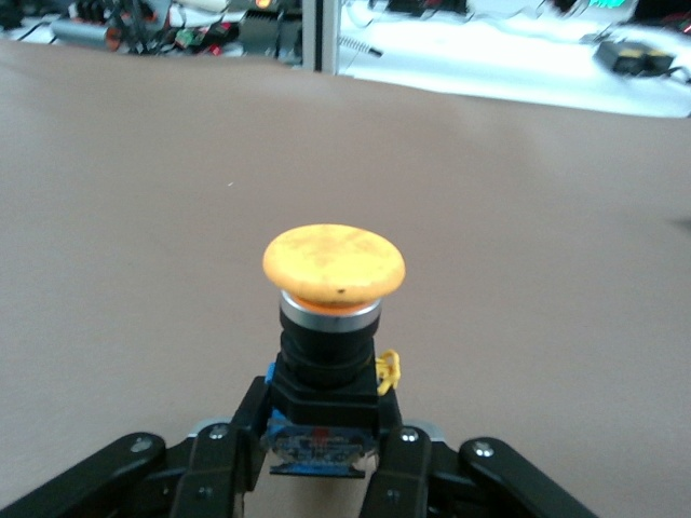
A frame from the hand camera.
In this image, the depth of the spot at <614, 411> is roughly 19.8 cm.
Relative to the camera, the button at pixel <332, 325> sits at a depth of 11.2 cm.
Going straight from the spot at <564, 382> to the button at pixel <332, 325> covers 15.5 cm.
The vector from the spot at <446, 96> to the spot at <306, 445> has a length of 47.7 cm.
